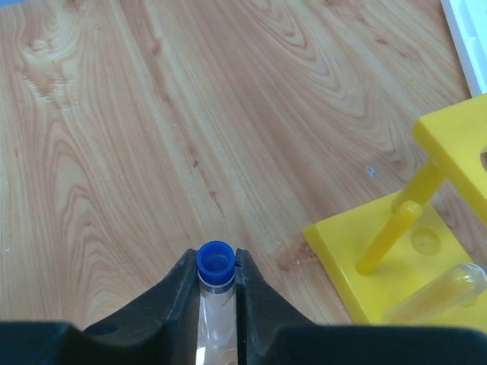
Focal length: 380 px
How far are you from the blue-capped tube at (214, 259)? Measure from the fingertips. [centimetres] 2.2 centimetres
